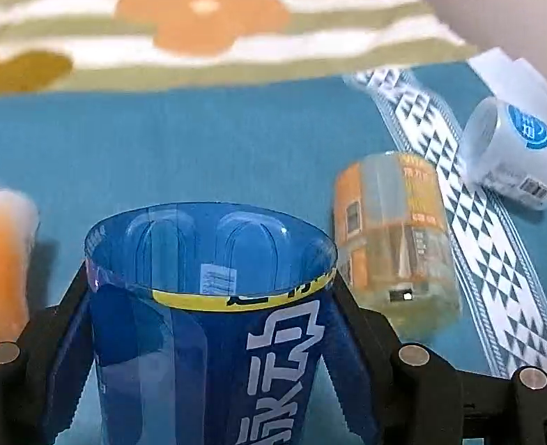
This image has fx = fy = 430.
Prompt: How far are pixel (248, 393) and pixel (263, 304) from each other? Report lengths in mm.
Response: 22 mm.

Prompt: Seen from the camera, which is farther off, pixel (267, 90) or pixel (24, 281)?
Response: Pixel (267, 90).

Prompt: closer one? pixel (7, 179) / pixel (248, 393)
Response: Pixel (248, 393).

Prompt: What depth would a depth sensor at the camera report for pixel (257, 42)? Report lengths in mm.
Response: 624 mm.

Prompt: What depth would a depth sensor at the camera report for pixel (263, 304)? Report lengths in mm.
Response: 78 mm.

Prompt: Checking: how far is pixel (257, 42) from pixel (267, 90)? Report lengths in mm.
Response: 370 mm.

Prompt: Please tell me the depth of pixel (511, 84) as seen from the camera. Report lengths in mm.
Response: 352 mm.

